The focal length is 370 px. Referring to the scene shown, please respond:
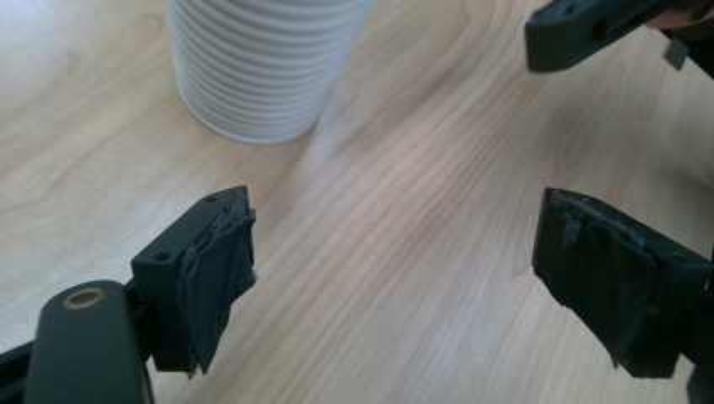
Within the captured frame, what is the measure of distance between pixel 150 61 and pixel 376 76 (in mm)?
115

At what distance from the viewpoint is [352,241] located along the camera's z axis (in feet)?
0.55

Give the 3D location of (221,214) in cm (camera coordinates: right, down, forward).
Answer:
(-2.9, 0.3, 7.9)

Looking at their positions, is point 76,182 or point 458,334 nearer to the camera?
point 76,182

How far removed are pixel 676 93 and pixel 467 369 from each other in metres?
0.34

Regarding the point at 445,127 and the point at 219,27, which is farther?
the point at 445,127

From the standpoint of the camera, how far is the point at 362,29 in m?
0.22

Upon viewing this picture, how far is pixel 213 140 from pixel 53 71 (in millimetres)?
69

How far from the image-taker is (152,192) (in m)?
0.14

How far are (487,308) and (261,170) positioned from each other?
12.7 cm

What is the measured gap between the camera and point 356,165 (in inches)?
7.19

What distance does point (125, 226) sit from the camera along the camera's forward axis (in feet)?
0.45

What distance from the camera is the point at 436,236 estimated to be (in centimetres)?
18.3

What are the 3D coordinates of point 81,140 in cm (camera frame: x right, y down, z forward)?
(-10.9, -2.4, 14.4)

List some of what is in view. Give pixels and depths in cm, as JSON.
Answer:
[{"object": "cups", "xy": [261, 68], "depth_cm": 12.5}]

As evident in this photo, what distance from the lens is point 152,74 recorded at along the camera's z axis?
165mm

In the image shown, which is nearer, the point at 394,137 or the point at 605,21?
the point at 605,21

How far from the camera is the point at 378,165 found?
18.7 centimetres
